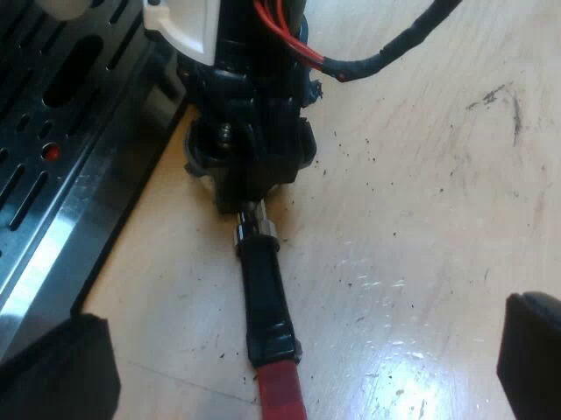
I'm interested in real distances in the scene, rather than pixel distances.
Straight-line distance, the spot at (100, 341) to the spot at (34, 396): 0.026 m.
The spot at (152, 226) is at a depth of 0.334 m.
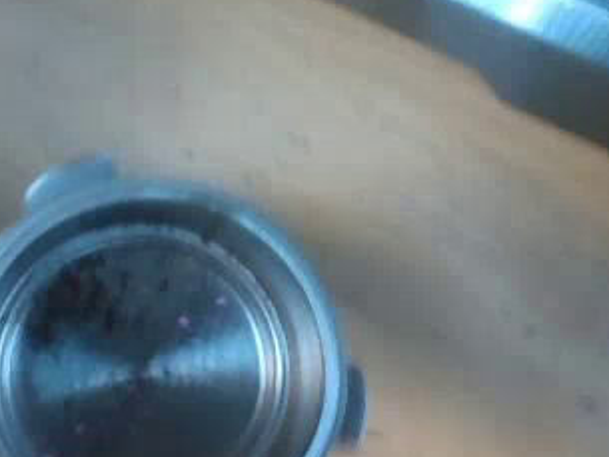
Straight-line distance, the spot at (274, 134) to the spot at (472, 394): 0.089 m.
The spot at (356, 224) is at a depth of 0.338 m.
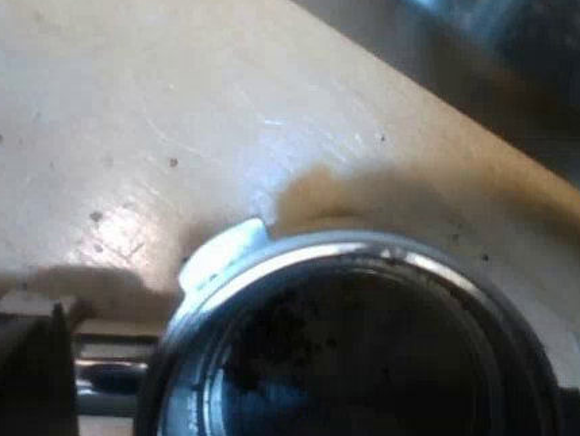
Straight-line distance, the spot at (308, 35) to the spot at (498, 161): 0.040 m.
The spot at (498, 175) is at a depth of 0.143 m.
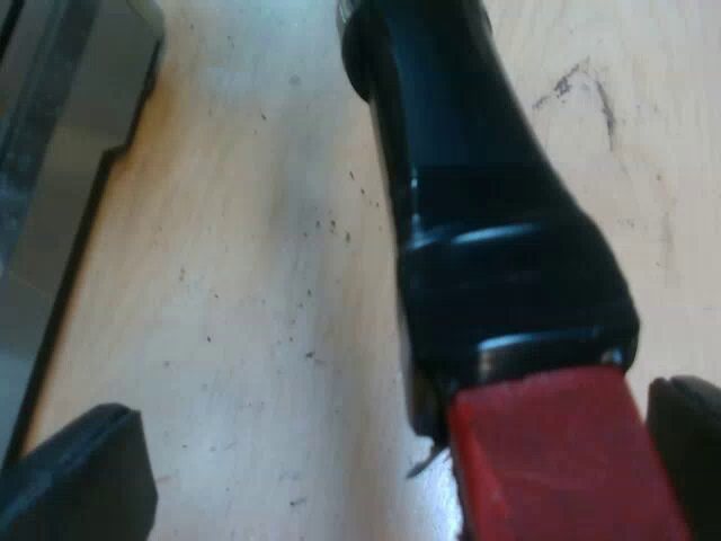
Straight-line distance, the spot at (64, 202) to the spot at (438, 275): 0.218 m.
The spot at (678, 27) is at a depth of 0.316 m.
